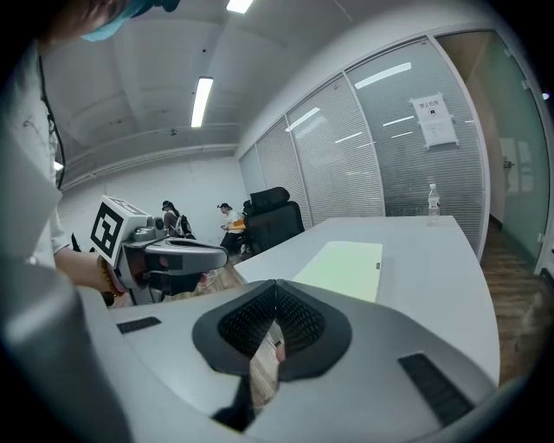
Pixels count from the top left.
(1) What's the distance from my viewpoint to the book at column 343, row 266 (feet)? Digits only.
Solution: 1.2
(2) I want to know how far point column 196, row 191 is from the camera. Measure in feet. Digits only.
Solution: 10.0
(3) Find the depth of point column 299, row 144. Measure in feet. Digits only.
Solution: 5.9
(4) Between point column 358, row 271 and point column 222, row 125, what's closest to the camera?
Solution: point column 358, row 271
